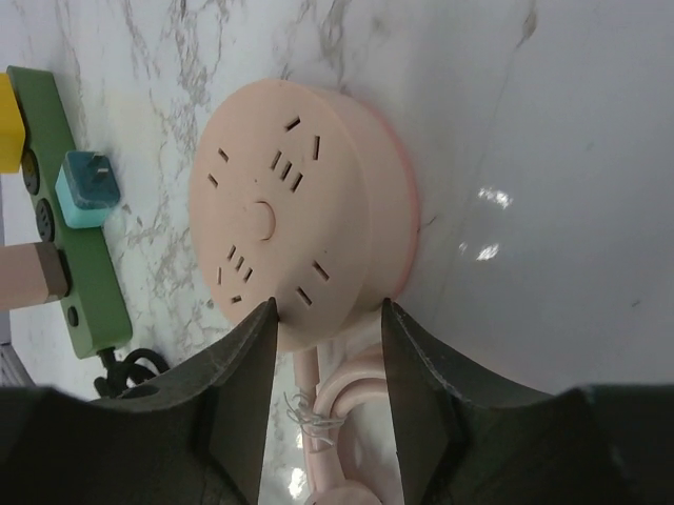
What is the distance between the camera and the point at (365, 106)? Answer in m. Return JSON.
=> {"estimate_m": 0.150}
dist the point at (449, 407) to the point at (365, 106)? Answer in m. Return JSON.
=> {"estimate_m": 0.117}
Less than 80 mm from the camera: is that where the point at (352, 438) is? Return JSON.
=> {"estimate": false}
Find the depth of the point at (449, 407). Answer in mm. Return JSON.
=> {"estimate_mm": 64}
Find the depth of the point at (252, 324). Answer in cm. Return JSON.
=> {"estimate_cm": 11.7}
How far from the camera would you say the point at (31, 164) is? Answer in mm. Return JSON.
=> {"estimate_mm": 322}
